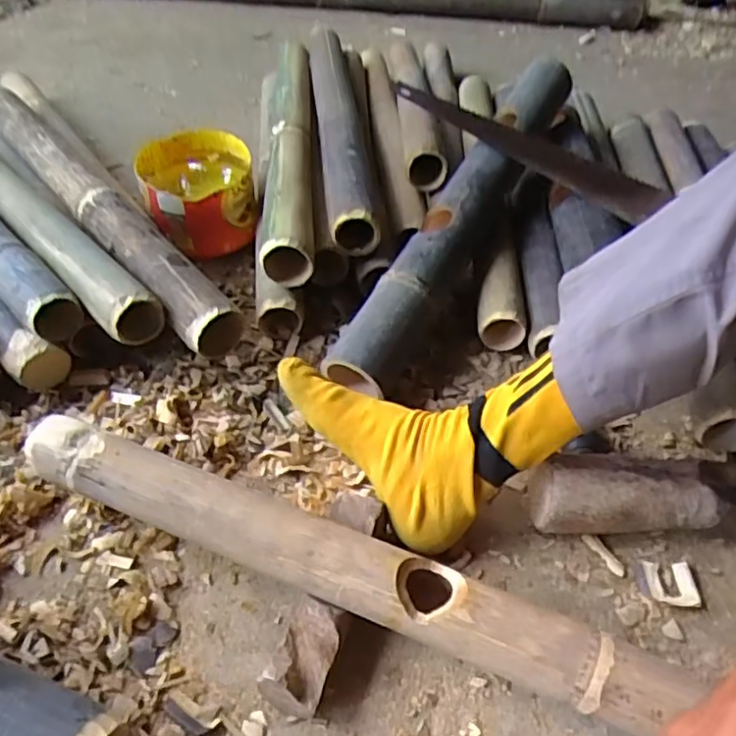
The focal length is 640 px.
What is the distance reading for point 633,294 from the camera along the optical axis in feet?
1.525

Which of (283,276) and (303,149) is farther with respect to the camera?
(303,149)

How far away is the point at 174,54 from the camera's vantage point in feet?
4.402

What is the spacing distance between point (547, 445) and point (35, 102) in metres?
0.952

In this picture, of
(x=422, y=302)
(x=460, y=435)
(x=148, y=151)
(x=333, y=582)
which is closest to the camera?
(x=333, y=582)

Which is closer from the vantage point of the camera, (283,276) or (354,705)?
(354,705)

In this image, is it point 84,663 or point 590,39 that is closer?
point 84,663

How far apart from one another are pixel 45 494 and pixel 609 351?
18.66 inches

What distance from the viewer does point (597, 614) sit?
512 millimetres

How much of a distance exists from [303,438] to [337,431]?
7.6 cm

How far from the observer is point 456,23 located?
5.520ft

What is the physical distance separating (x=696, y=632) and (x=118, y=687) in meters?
0.442

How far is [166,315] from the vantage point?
61.8 centimetres

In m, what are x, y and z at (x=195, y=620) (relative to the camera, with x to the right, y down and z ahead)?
(-0.134, 0.197, 0.498)

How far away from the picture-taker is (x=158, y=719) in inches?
17.44

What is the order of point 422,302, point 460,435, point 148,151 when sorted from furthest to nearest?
1. point 148,151
2. point 422,302
3. point 460,435

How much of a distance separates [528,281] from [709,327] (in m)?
0.325

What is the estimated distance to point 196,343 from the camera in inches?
23.46

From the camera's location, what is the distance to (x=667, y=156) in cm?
96.5

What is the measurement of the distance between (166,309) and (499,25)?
1348 millimetres

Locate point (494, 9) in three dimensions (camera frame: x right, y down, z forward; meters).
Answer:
(0.347, -0.987, 1.756)

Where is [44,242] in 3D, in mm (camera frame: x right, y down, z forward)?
(-338, -131, 667)

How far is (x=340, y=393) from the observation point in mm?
563
